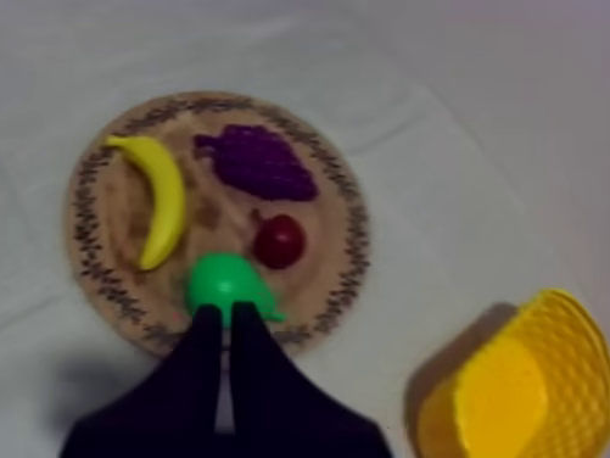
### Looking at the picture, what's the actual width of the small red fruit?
The real-world width of the small red fruit is close to 4.5 cm.

